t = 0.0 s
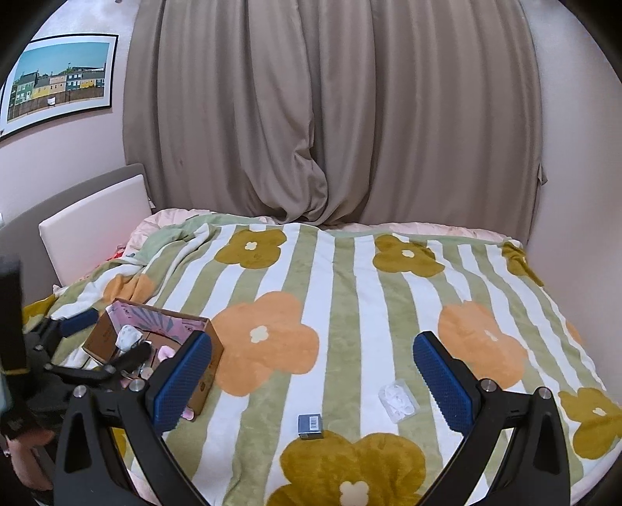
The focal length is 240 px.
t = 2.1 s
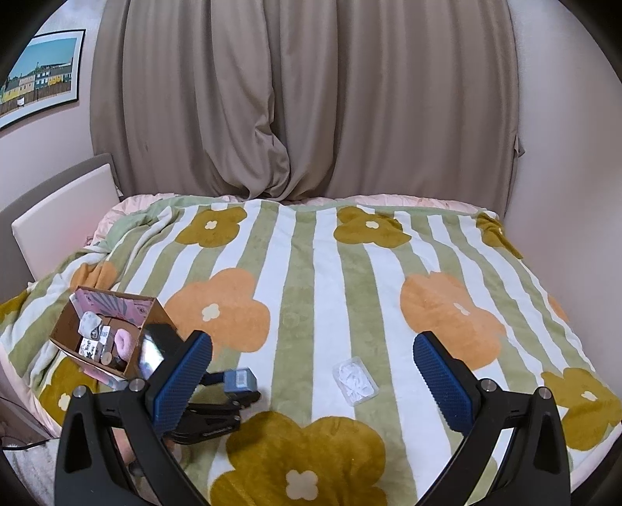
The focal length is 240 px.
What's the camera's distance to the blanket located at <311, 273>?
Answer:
Close to 579 millimeters.
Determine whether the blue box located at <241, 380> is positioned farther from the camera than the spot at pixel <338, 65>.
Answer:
No.
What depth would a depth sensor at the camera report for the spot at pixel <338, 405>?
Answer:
It's roughly 336 millimeters from the lens.
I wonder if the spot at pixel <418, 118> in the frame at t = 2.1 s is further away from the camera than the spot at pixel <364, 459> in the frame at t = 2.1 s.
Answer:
Yes.
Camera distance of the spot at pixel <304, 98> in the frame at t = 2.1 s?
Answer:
The spot at pixel <304, 98> in the frame at t = 2.1 s sits about 746 millimeters away.
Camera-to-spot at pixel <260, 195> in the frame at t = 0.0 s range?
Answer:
The depth is 1037 millimeters.
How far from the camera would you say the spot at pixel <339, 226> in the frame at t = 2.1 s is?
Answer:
Approximately 761 millimeters.
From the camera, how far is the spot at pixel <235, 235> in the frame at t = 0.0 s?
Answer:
Roughly 937 millimeters.
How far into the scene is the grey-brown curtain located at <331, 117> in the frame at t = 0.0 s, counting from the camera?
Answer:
It's roughly 820 millimeters from the lens.
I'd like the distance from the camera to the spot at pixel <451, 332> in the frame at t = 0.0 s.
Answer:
Looks like 451 millimeters.
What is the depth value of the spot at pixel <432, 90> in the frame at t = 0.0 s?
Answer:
Maybe 712 millimeters.
